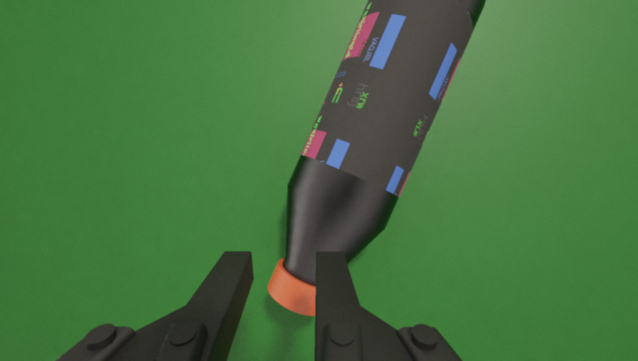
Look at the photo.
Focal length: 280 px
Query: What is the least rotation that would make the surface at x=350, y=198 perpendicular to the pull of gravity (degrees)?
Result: 9°
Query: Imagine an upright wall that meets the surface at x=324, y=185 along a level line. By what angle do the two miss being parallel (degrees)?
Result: 73°
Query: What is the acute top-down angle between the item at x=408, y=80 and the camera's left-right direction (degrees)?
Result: 66°
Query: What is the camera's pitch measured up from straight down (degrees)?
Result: 4°
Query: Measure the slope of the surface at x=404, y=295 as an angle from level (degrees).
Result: 0°
